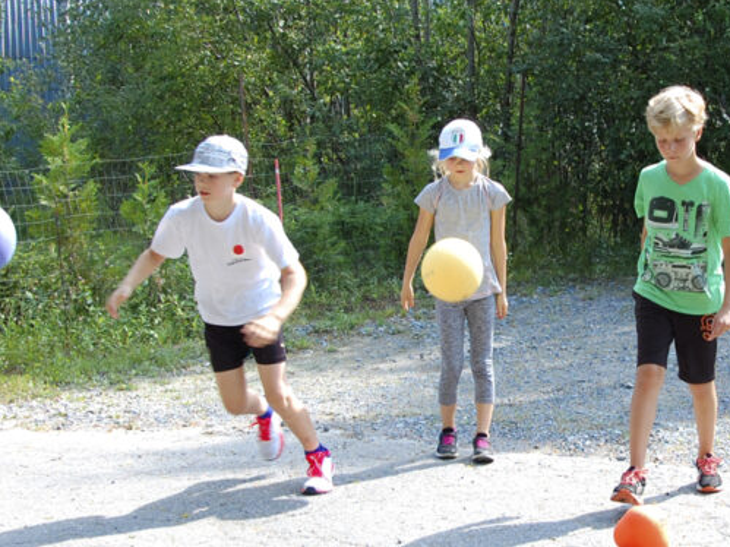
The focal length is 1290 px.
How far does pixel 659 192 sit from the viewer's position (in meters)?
5.96

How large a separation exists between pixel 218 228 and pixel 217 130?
15.1 metres

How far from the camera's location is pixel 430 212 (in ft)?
23.0

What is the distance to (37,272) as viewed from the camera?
11.1 metres

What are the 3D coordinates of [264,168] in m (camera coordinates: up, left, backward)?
(1.05, 0.99, -13.24)

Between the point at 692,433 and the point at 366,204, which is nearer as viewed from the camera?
the point at 692,433

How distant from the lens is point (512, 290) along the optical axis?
13.2 meters

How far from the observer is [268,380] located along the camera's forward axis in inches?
253

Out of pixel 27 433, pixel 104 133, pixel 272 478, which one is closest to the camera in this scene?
pixel 272 478

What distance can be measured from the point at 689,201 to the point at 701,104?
18.0 inches

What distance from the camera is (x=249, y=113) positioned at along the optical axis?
774 inches

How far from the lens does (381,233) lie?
13.5m

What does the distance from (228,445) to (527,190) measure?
743 cm

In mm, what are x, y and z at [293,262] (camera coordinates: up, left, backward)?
(54, 346, -6536)

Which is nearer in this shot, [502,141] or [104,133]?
[502,141]

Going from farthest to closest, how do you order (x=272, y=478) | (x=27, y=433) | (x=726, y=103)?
(x=726, y=103)
(x=27, y=433)
(x=272, y=478)

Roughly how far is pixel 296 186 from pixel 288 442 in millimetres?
6048

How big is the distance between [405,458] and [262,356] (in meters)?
1.25

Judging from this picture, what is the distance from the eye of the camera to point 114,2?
22.4 m

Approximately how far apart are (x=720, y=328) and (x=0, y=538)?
343 centimetres

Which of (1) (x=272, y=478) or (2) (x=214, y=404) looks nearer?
(1) (x=272, y=478)

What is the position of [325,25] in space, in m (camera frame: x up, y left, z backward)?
(3.29, 0.50, -17.45)

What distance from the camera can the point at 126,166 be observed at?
68.8 feet
